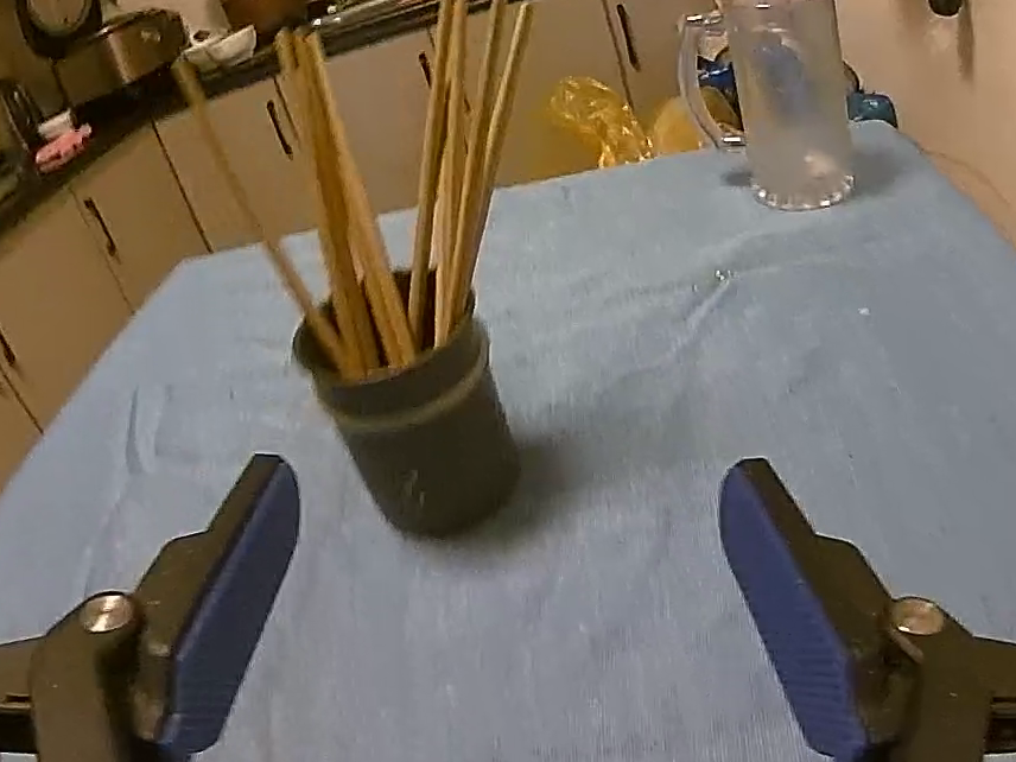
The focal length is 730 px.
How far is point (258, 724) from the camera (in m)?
0.247
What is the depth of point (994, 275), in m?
0.360
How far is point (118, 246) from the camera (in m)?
1.393
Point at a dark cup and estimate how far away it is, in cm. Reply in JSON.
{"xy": [425, 431], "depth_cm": 29.0}
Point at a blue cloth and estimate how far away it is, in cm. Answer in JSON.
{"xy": [505, 759], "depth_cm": 21.8}
